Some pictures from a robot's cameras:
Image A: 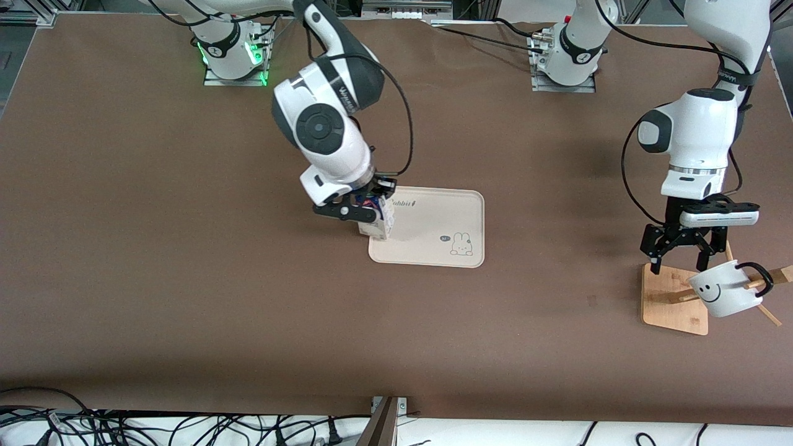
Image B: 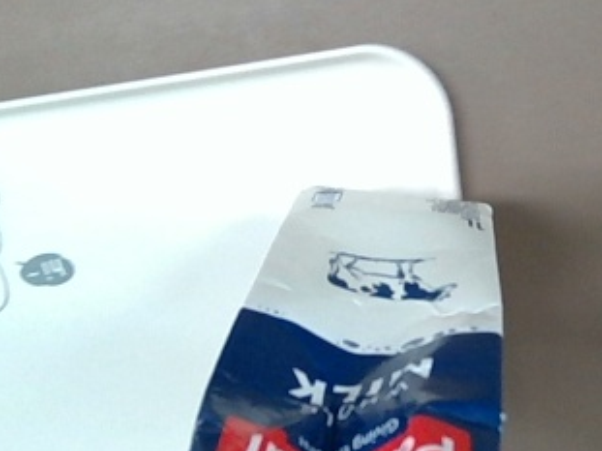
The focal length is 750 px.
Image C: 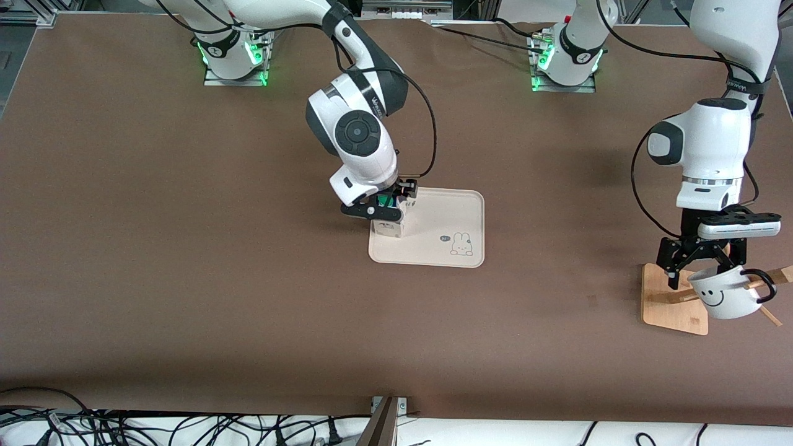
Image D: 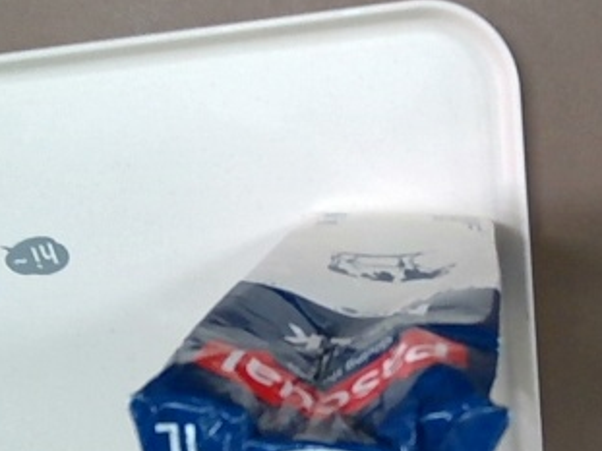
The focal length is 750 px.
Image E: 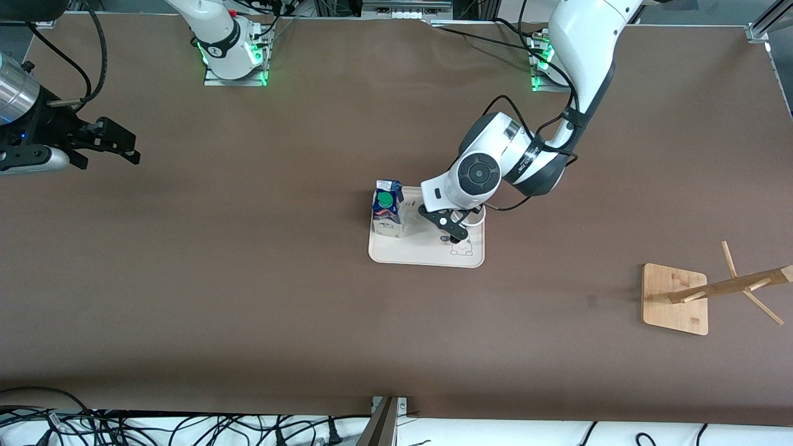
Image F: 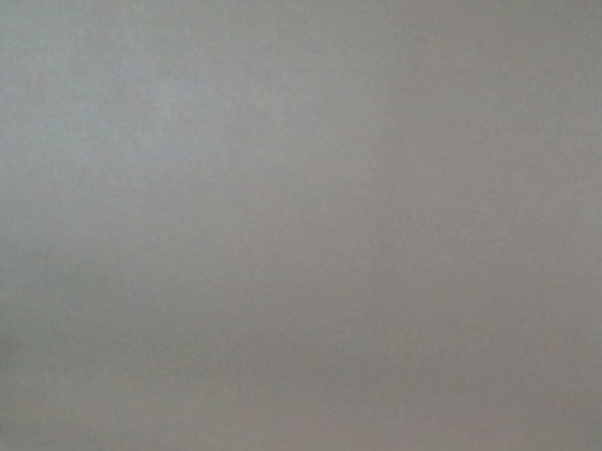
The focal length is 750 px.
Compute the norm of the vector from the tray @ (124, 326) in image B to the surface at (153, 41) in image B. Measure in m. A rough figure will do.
Around 0.13 meters.
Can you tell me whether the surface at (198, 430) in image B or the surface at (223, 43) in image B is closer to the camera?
The surface at (198, 430) in image B.
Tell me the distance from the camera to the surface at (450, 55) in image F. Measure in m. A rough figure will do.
Around 0.55 meters.
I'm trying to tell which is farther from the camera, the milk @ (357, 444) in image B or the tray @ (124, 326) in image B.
The tray.
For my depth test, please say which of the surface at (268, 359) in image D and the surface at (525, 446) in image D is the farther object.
The surface at (525, 446) in image D.
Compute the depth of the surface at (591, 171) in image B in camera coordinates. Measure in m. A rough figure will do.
Around 0.32 meters.
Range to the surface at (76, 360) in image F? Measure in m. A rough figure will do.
Around 0.61 meters.
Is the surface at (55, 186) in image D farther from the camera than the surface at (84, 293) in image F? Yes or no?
No.
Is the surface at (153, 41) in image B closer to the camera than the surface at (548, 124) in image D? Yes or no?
No.
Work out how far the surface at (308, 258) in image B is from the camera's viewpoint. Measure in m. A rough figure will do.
Around 0.23 meters.
